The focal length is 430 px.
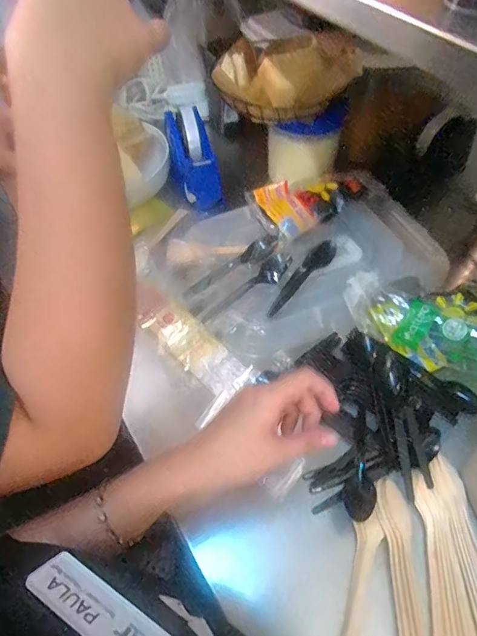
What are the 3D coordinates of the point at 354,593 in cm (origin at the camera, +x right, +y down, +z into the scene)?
(10.1, 24.1, 37.7)

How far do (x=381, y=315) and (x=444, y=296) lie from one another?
3.35 inches

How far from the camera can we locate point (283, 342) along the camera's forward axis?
0.522 meters

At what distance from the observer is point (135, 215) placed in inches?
25.39

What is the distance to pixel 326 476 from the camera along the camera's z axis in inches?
17.10

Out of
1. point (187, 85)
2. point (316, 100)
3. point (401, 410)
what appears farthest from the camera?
point (187, 85)

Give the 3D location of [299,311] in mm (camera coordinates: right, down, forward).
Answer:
(76, -8, 533)

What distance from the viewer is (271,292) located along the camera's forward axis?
1.765 ft

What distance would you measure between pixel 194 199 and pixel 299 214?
0.172 m

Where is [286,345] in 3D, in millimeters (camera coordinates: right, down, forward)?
(58, 33, 523)

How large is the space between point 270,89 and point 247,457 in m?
0.442

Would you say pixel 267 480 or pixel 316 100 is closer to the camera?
pixel 267 480

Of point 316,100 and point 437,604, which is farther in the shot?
point 316,100

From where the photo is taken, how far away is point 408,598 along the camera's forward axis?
1.231ft

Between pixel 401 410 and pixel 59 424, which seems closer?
pixel 59 424

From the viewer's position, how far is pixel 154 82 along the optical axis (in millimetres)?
816

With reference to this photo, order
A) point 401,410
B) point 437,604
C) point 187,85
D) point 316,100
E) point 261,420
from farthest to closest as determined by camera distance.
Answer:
point 187,85, point 316,100, point 401,410, point 437,604, point 261,420

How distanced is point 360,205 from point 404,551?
0.441 metres

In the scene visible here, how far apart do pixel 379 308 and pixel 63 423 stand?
39.0 centimetres

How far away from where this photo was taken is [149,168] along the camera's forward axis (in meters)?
0.712

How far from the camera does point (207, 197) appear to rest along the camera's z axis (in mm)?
670

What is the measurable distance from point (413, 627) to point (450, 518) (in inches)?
3.83

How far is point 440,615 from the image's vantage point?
0.369 metres
